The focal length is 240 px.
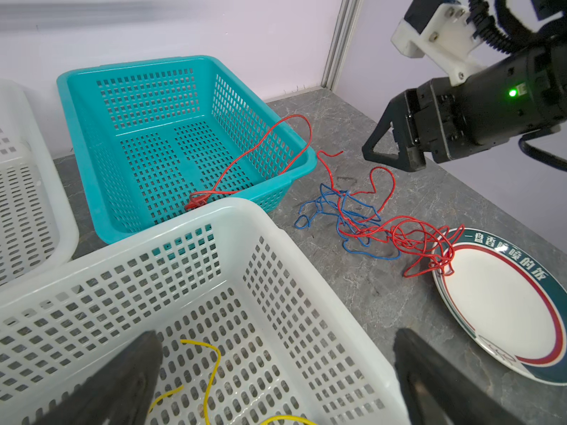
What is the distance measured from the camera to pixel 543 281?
37.2cm

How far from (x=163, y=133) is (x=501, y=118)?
0.493 m

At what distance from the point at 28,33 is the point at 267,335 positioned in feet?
1.632

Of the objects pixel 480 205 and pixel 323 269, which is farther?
pixel 480 205

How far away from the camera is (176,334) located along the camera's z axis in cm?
25.6

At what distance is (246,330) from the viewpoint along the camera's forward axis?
0.271 meters

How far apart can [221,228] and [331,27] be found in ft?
2.122

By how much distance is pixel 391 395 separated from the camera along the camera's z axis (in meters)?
0.173

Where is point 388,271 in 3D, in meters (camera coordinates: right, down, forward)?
(0.154, 0.081, 0.360)

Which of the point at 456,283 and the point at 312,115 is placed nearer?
the point at 456,283

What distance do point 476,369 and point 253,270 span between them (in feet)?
0.946

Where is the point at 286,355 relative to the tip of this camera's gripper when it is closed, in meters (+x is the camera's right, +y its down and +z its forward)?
(0.008, 0.091, 0.160)

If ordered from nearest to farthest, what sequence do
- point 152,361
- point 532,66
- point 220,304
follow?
point 152,361 → point 532,66 → point 220,304

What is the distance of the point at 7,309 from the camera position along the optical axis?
161mm

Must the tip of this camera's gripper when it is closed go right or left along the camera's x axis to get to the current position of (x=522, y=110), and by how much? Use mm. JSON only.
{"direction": "right", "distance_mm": 172}

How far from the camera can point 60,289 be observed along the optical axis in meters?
0.177

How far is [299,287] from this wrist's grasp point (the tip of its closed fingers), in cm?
12.6

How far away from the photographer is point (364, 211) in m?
0.425

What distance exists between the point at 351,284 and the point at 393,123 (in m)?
0.203

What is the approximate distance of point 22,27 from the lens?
30.6 centimetres

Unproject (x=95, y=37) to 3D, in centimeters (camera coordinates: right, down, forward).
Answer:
(-29.7, -25.9, 35.9)

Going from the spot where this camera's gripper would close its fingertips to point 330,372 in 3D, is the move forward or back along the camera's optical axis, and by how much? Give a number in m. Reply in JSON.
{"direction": "forward", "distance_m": 0.119}

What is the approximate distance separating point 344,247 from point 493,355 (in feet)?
0.649

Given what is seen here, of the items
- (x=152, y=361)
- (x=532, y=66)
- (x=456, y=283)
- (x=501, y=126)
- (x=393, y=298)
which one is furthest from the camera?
(x=456, y=283)

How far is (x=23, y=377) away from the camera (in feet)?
0.628

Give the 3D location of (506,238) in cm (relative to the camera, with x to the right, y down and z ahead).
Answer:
(39.2, 4.3, 44.1)

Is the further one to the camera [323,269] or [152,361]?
[323,269]
